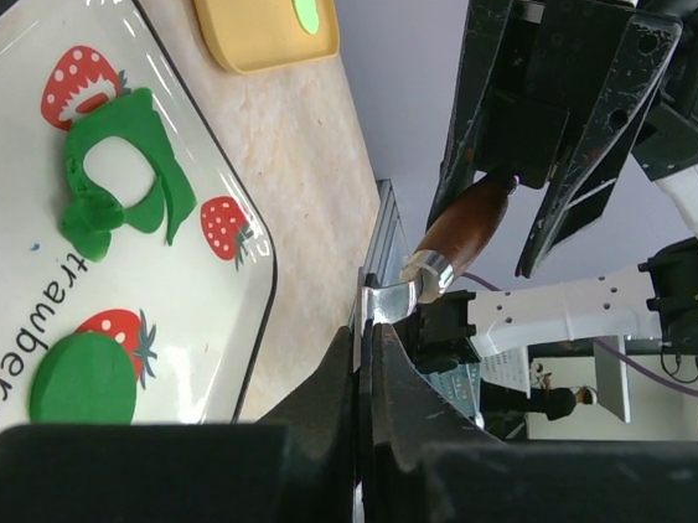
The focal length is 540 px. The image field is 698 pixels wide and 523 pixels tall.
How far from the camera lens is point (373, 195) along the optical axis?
2.660 ft

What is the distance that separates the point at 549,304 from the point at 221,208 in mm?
361

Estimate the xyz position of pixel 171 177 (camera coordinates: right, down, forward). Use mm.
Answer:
(-111, -52, 339)

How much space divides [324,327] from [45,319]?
354 mm

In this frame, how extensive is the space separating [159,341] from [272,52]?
305 millimetres

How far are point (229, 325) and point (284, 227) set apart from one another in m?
0.14

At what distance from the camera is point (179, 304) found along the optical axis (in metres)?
0.34

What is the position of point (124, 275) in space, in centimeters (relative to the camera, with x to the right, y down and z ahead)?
(-12.3, 0.8, 29.7)

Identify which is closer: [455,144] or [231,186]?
[455,144]

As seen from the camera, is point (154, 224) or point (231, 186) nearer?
point (154, 224)

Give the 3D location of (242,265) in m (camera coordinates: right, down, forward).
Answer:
(-0.082, 0.003, 0.420)

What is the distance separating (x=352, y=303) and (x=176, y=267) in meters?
0.36

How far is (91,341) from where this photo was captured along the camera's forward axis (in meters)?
0.27

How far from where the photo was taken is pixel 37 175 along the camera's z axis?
0.817 feet

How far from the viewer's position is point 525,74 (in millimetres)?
261

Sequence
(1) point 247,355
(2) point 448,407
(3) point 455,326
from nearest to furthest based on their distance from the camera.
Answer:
(2) point 448,407 → (1) point 247,355 → (3) point 455,326

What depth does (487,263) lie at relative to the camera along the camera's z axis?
96.9cm

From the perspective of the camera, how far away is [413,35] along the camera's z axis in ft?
2.38

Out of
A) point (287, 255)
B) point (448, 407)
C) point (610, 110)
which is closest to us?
point (448, 407)

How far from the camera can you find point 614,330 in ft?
1.75

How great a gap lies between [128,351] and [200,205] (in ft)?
0.39

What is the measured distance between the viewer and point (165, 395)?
321 millimetres
